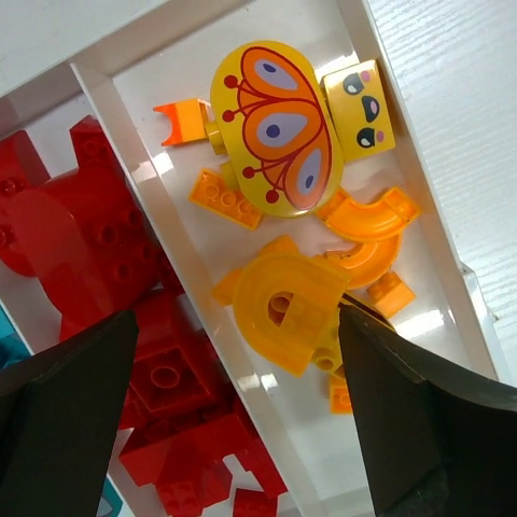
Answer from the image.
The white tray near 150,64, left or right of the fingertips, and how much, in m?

Left 0.038 m.

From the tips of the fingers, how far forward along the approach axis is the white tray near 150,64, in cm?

10.0 cm.

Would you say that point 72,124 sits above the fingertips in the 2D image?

Yes.

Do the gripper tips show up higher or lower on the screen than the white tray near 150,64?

Lower.

